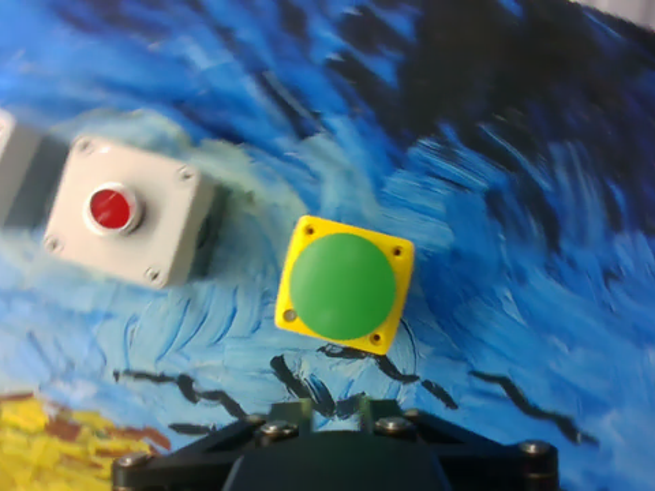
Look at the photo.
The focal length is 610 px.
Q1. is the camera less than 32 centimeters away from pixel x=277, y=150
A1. no

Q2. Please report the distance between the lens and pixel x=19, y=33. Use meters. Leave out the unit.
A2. 0.441

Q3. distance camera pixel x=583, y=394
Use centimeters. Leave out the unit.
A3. 41.6

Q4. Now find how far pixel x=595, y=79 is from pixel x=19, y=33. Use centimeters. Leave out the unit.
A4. 40.3

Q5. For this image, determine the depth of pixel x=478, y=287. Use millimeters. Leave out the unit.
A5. 422

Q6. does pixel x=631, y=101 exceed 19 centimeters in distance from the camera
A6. yes

